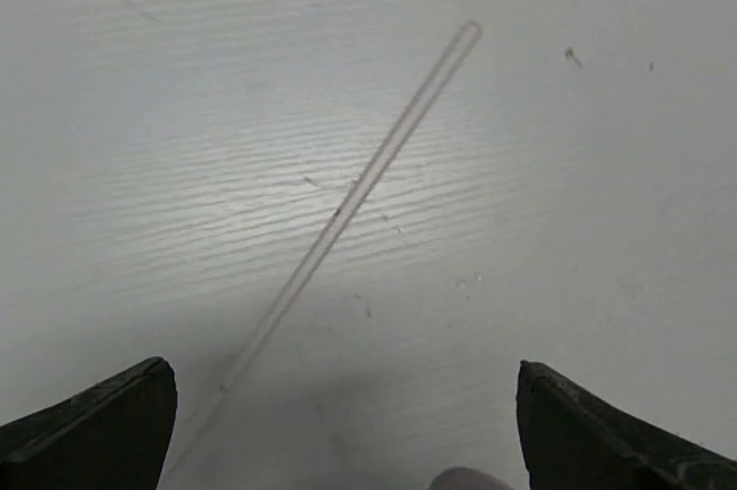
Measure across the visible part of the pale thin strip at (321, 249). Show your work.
Actual size ≈ 22.6 cm
Endpoints: (165, 477), (477, 25)
Apparent size = √((477 − 165)² + (477 − 25)²) = 549 px
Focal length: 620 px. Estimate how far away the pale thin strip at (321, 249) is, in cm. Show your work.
Distance from the camera = focal length × actual size ÷ apparent size = 620 × 22.6 ÷ 549 = 25.5 cm
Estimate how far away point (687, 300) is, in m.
0.277
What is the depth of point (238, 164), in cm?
24.5
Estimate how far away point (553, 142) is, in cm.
26.3
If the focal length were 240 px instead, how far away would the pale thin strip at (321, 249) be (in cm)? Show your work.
Distance from the camera = focal length × actual size ÷ apparent size = 240 × 22.6 ÷ 549 = 9.9 cm
